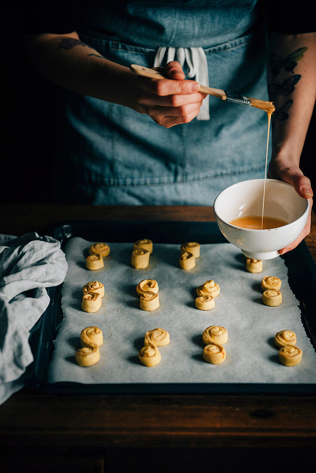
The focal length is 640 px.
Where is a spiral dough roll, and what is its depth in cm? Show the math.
Location: (89, 346)
Edges: (84, 365), (94, 327)
Span in pixels = √((94 - 84)² + (365 - 327)²) = 39 px
True span ≈ 5.5 cm
Depth = focal length × true span / span in pixels = 640 × 5.5 / 39 = 90.3 cm
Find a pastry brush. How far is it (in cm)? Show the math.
Location: (211, 90)
Edges: (130, 66), (274, 109)
Span in pixels = √((274 - 130)² + (109 - 66)²) = 150 px
True span ≈ 21.3 cm
Depth = focal length × true span / span in pixels = 640 × 21.3 / 150 = 90.9 cm
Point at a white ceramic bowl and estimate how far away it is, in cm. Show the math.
Location: (252, 205)
Edges: (215, 213), (306, 218)
Span in pixels = √((306 - 215)² + (218 - 213)²) = 91 px
True span ≈ 13.6 cm
Depth = focal length × true span / span in pixels = 640 × 13.6 / 91 = 95.6 cm
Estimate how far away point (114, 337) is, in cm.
91.5
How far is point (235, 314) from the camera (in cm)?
94.8
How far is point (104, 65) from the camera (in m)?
1.006
